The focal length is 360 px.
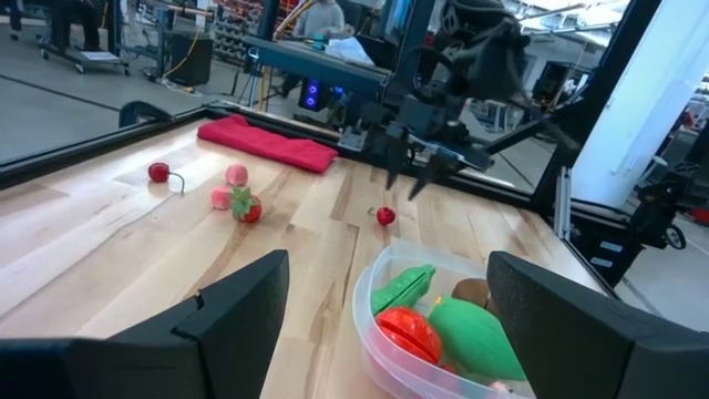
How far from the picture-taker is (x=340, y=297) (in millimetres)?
360

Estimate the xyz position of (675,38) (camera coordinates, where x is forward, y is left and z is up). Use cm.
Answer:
(307.1, -274.5, 142.9)

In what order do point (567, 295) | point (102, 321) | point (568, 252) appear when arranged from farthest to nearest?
point (568, 252), point (102, 321), point (567, 295)

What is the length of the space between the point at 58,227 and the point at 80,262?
6.6 cm

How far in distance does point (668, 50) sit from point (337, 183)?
12.842 feet

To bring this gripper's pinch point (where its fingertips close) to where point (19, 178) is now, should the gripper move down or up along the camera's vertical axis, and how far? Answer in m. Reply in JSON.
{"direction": "up", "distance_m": 0.047}

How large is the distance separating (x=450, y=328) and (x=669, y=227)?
82.4 centimetres

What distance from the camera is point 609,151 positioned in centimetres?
348.6

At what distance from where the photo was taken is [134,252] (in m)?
0.340

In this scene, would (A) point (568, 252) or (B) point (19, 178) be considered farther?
(A) point (568, 252)

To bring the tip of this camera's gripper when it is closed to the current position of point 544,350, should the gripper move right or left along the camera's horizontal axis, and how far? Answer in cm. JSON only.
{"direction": "right", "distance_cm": 3.2}

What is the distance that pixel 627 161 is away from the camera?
3465 mm

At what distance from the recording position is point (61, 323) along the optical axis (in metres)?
0.250

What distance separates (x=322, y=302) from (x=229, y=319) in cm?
28.8

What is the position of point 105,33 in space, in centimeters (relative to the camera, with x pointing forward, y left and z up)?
(393.7, 279.6, 188.6)

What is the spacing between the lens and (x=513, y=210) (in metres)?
0.805

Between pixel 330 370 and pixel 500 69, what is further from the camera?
pixel 500 69

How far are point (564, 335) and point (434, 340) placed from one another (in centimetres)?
21.1

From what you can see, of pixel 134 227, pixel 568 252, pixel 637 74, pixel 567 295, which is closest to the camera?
pixel 567 295

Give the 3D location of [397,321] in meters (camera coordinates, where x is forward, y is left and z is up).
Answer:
(0.269, -0.030, -0.089)

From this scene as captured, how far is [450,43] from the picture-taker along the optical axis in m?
0.466

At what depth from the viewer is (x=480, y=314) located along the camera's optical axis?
1.002 feet

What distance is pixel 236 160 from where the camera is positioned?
0.632 metres

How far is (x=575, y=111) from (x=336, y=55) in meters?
0.888

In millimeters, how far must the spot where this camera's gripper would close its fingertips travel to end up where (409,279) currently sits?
254

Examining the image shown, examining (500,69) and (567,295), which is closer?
(567,295)

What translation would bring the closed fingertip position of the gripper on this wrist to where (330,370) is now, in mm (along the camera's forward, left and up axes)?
(166, 31, -110)
